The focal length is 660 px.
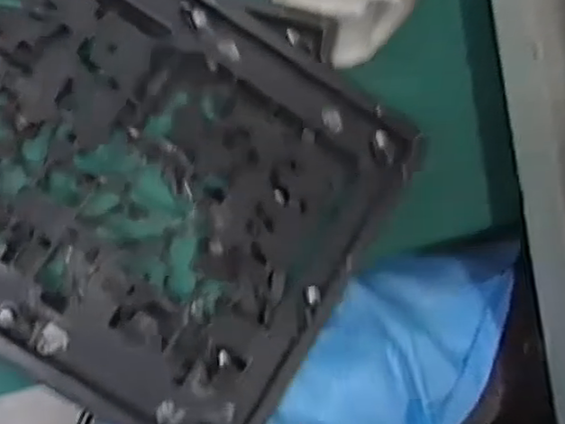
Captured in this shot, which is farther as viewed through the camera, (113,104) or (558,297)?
(558,297)

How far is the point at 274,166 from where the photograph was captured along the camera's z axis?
44.0cm

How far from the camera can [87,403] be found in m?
0.40

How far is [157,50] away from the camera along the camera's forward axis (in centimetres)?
41.3

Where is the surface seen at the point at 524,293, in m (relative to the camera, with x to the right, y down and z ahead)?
(0.173, 0.059, 0.505)

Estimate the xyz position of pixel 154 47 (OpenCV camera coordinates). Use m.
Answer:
(-0.083, -0.106, 0.413)

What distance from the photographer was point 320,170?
0.44 metres

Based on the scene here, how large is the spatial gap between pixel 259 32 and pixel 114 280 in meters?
0.19

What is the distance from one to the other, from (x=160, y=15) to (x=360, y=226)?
18.5 centimetres

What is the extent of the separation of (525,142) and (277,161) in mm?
171

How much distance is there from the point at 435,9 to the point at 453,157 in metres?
0.11

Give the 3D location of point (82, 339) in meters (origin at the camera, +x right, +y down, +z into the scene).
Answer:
(-0.123, 0.078, 0.393)

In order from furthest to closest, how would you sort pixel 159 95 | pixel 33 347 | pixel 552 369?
pixel 552 369 > pixel 159 95 > pixel 33 347

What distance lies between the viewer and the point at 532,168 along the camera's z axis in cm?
47.0

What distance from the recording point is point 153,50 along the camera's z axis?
16.27 inches

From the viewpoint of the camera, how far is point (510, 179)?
19.13 inches

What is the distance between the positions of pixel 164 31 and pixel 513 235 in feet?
0.95

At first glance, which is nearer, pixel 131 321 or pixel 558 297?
pixel 131 321

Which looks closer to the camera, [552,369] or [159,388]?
[159,388]

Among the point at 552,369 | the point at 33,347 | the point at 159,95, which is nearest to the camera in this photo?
the point at 33,347

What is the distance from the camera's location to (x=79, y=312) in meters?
0.40

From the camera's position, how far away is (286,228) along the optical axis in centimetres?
44.5

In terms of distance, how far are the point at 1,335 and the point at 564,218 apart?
0.36 meters
